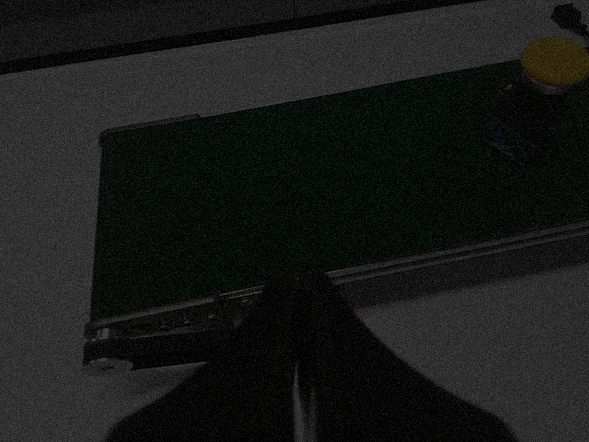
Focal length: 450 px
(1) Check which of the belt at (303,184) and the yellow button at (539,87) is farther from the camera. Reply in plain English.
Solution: The belt.
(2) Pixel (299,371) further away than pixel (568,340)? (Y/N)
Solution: N
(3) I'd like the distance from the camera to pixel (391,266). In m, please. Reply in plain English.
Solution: Roughly 0.283 metres from the viewpoint.
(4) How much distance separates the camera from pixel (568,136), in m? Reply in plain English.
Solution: Depth: 0.322 metres.
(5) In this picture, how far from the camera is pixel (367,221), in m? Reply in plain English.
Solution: The depth is 0.295 metres.
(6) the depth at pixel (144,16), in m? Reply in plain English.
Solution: 0.487 metres, roughly.
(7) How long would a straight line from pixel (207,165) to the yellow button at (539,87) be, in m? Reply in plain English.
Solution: Straight line: 0.220 metres.
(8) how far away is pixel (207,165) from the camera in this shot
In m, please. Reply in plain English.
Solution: Pixel (207,165) sits about 0.330 metres away.
